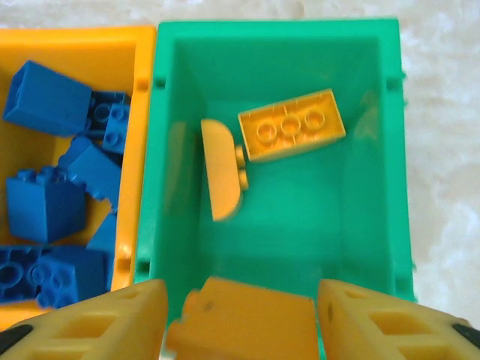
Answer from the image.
- Toward the green bin at pixel 277,25, does the studded brick at pixel 292,125 need to move up or down in the image?
= up
- Is the studded brick at pixel 292,125 positioned right of where the gripper is?
= Yes
- For the gripper to line itself up with the green bin at pixel 277,25, does it need to move left or right?
= right
- Hey, if I nudge the gripper 8 cm forward, are the fingertips going to end up past the studded brick at pixel 292,125?
= No
